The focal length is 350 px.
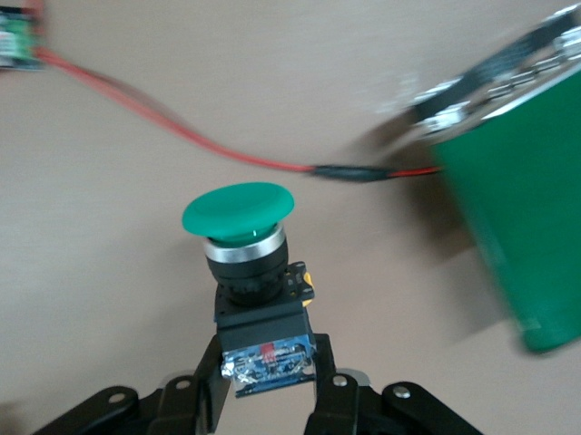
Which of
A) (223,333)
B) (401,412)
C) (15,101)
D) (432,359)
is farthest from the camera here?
(432,359)

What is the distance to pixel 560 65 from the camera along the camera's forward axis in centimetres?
19.1

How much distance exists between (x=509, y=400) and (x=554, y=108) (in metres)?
0.254

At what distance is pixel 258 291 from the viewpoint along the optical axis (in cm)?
12.1

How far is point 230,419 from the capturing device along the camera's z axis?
29.2 centimetres

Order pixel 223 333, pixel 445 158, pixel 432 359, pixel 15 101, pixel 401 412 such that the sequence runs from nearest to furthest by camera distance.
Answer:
pixel 401 412 < pixel 223 333 < pixel 445 158 < pixel 15 101 < pixel 432 359

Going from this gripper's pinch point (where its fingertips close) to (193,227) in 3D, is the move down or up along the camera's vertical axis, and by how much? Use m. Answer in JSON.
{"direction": "up", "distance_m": 0.060}

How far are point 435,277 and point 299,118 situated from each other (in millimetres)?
162

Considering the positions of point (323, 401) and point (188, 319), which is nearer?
point (323, 401)

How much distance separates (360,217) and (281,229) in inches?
6.03

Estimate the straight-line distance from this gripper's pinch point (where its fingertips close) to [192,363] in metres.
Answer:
0.144

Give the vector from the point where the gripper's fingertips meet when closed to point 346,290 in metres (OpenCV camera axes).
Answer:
(0.052, -0.008, 0.110)

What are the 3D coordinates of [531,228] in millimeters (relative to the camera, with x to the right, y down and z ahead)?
(137, 4, 201)

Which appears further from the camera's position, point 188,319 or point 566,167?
point 188,319

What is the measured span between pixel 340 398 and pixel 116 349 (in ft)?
0.755

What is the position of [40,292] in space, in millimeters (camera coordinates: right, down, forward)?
(-188, 53, 259)

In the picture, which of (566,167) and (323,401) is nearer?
(323,401)

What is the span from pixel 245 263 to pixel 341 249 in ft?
0.532

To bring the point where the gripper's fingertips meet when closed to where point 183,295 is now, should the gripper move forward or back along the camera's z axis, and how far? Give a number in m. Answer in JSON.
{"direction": "forward", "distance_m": 0.103}

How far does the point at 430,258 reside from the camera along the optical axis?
0.273 m

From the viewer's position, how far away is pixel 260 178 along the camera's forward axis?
0.252m

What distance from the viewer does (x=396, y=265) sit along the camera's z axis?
27.2cm

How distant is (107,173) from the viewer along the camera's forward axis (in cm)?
24.5

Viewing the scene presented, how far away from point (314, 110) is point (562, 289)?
0.628 ft

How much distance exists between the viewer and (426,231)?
26.8 cm

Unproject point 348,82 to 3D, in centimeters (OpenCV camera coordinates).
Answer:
(3.8, -9.6, 24.2)

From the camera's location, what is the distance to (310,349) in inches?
5.18
